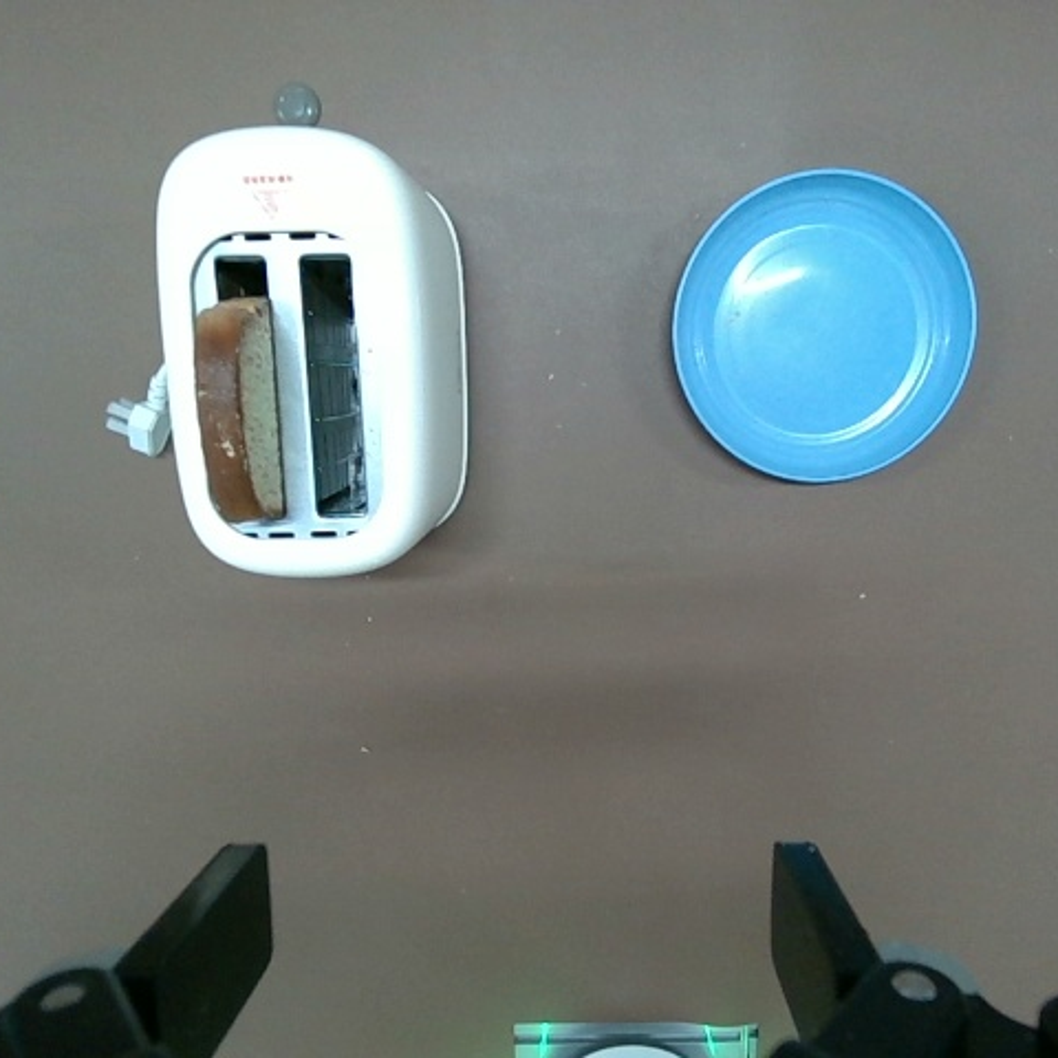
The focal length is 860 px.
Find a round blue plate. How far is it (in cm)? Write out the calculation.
Pixel: (827, 303)
Endpoints: (824, 170), (824, 481)
Apparent size = 481 - 170 = 311 px
Physical size ≈ 19.9 cm
Distance = focal length * physical size / apparent size = 860 * 19.9 / 311 = 55.0 cm
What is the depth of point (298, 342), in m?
0.420
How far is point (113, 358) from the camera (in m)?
0.575
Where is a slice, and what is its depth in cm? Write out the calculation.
Pixel: (234, 364)
Endpoints: (229, 301), (246, 521)
Apparent size = sqrt((246 - 229)^2 + (521 - 301)^2) = 221 px
Physical size ≈ 9.9 cm
Distance = focal length * physical size / apparent size = 860 * 9.9 / 221 = 38.5 cm
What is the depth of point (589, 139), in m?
0.552
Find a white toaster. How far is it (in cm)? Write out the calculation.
Pixel: (303, 221)
Endpoints: (300, 129), (328, 573)
Apparent size = sqrt((328 - 300)^2 + (573 - 129)^2) = 445 px
Physical size ≈ 21.5 cm
Distance = focal length * physical size / apparent size = 860 * 21.5 / 445 = 41.6 cm
